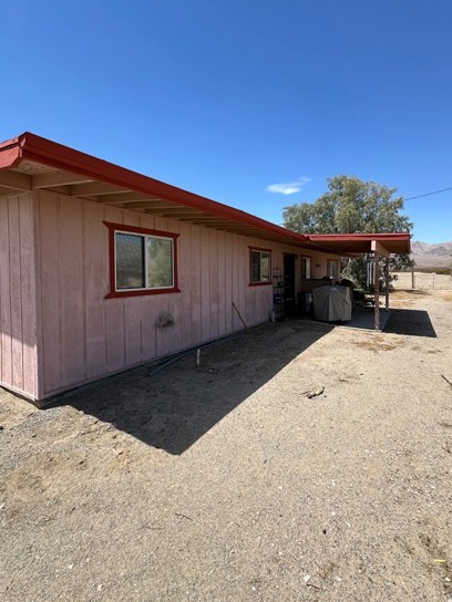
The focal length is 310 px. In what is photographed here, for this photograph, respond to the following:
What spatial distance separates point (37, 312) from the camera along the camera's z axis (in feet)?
11.9

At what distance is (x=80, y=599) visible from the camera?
5.35 ft

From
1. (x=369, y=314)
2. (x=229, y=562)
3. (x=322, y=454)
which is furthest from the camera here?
(x=369, y=314)

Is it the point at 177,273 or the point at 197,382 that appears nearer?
the point at 197,382

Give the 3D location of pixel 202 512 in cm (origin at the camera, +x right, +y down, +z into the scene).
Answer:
(-15, 140, 216)

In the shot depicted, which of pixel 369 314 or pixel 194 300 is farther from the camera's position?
pixel 369 314

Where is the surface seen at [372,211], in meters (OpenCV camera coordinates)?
(10.32, -6.31, 20.83)

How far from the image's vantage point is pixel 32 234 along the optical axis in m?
3.53

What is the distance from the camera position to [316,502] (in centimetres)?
222

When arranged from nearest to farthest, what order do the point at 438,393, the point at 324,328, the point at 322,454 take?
1. the point at 322,454
2. the point at 438,393
3. the point at 324,328

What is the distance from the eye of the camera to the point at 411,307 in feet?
44.2

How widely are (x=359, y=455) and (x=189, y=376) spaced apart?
2626 mm

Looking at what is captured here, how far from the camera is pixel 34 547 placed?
6.44 ft

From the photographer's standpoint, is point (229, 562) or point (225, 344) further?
point (225, 344)

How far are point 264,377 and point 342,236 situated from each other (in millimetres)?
5362

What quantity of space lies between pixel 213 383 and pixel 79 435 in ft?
5.99

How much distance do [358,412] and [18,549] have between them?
317 cm

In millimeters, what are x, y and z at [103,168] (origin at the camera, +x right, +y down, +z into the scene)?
(-1141, -1248, 2858)

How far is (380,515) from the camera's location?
209 cm

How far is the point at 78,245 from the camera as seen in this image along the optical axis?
13.2 feet

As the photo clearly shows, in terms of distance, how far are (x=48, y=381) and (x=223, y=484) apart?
256cm

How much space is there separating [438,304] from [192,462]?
15.4m

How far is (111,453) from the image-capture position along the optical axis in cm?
288
